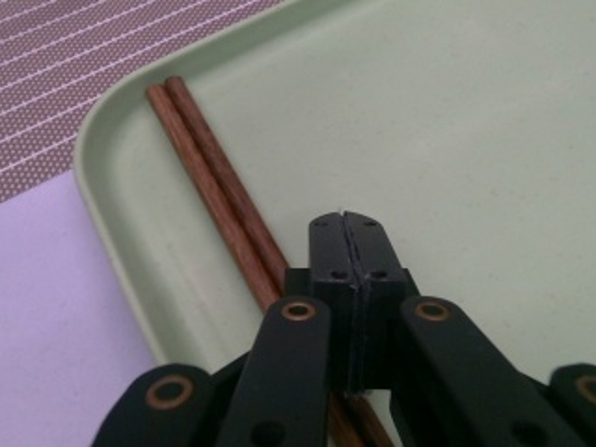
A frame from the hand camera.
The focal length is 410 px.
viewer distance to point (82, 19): 17.1 cm
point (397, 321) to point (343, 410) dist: 2.6 cm
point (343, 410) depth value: 8.5 cm
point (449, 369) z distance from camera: 5.8 cm
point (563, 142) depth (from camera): 13.6 cm
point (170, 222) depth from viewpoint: 12.8 cm
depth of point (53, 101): 15.2 cm
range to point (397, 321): 7.3 cm
